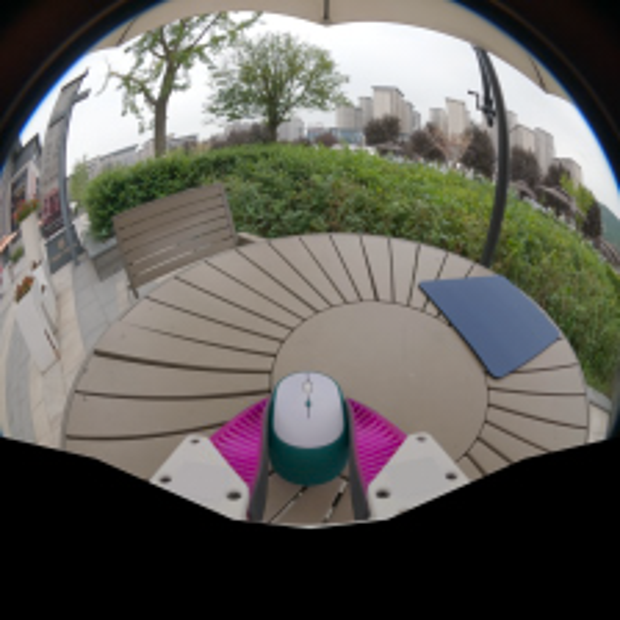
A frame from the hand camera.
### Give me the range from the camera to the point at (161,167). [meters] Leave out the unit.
2.198

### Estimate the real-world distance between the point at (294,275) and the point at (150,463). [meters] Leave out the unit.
0.330

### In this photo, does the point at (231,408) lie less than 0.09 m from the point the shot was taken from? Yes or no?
no

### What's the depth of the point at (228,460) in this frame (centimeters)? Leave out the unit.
8.1

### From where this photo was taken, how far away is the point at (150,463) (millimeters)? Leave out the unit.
138

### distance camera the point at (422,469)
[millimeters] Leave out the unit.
71

